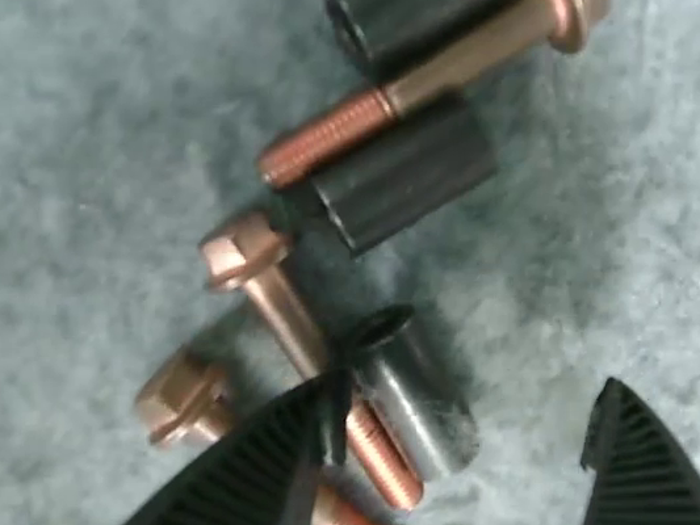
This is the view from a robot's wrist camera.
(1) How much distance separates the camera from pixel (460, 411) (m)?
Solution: 0.122
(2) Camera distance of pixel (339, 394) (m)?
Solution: 0.111
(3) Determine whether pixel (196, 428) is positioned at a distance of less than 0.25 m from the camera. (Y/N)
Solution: Y
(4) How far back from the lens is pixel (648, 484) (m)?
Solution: 0.088
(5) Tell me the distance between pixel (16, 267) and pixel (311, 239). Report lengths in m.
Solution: 0.056
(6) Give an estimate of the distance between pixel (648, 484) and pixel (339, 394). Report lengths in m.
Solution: 0.054
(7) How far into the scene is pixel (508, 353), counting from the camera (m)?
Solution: 0.131
